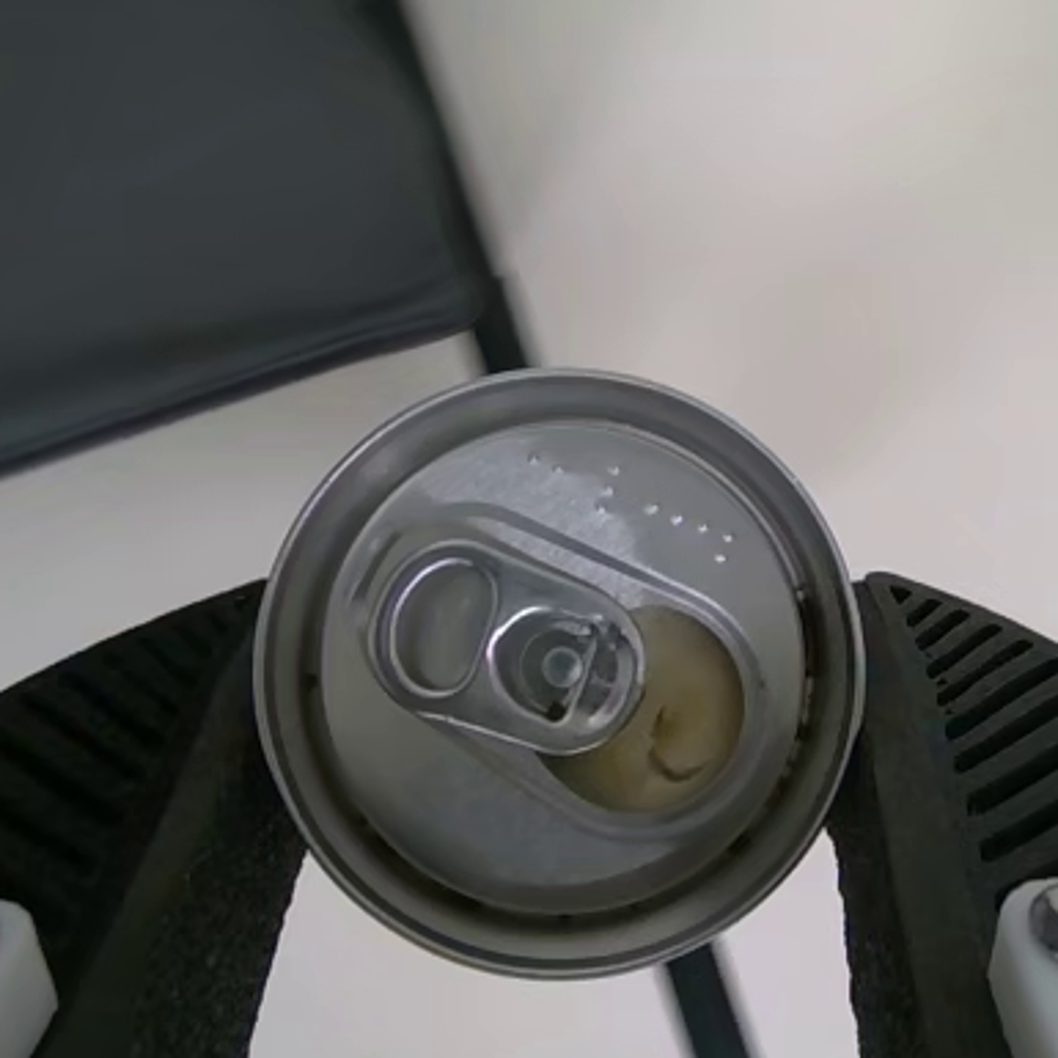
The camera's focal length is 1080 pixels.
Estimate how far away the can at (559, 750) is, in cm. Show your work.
Real size: about 5.5 cm
Endpoints: (559, 372), (559, 976)
Size in pixels = 976 - 372 = 604 px
Distance from the camera = focal length * real size / size in pixels = 1080 * 5.5 / 604 = 9.8 cm
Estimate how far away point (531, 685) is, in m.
0.10
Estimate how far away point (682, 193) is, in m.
0.35
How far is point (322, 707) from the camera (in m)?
0.10
